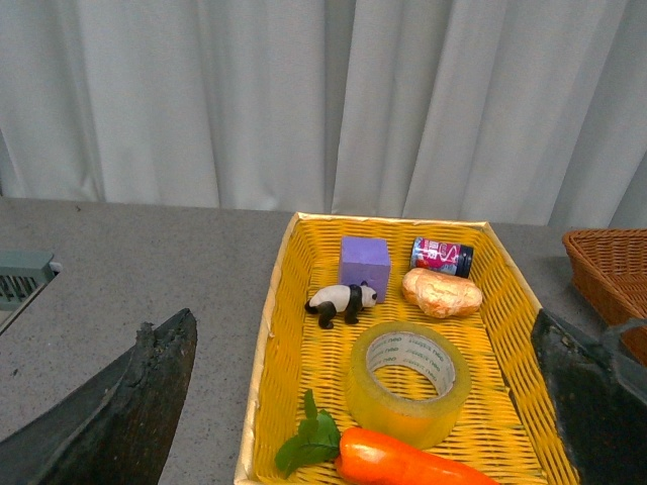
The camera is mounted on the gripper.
Given the location of the tape at pixel (421, 423), what camera-frame translation (left/right, up/down, forward/back) would bring the bread roll at pixel (443, 295) to it? Measure in m.
Left by 0.06 m / down by 0.09 m / back by 0.13 m.
The gripper's maximum opening is 0.2 m. Is the tape at pixel (421, 423) too wide to go between the fingers? Answer yes or no.
No.
From what you can see, is the bread roll at pixel (443, 295) narrow enough to fit between fingers opened to 0.1 m? Answer yes or no.
Yes.
Judging by the image, which way, down or up, should the bread roll at pixel (443, 295) go to reach the yellow basket at pixel (503, 434)?
Down.
